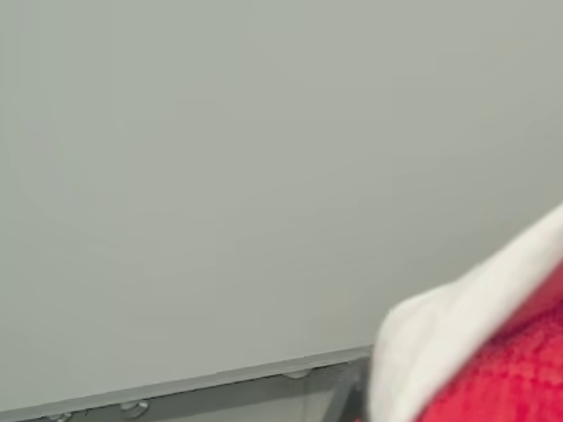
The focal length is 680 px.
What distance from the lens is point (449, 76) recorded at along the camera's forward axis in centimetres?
73.1

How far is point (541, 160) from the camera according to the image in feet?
2.499

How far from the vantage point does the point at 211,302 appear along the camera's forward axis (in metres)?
0.869

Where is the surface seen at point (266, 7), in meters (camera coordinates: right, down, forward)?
(-0.011, -0.200, 0.720)

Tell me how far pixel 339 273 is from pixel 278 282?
0.077 m

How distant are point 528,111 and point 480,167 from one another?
81 millimetres

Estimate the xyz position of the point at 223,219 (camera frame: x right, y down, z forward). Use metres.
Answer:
(-0.065, 0.013, 0.819)

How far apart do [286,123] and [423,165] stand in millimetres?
161

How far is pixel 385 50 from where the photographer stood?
2.384ft

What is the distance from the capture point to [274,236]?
0.824 meters

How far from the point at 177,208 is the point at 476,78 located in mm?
369

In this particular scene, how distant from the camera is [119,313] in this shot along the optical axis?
2.902 ft

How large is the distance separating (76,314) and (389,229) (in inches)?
16.19

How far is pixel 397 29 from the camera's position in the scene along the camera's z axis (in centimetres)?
71.6

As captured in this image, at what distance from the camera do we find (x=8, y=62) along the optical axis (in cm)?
76.1

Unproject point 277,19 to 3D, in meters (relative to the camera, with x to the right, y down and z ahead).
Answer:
(-0.001, -0.190, 0.723)

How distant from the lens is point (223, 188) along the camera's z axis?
80.2 cm

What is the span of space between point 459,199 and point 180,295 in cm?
36.7
